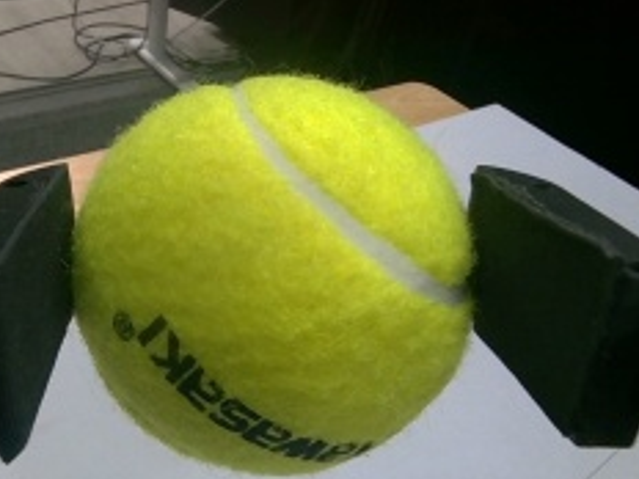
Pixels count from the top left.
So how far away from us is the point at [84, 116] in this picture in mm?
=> About 1715 mm
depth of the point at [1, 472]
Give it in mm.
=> About 244 mm
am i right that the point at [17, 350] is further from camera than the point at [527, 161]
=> No
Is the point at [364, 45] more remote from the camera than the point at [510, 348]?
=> Yes
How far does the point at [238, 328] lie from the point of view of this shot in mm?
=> About 85 mm
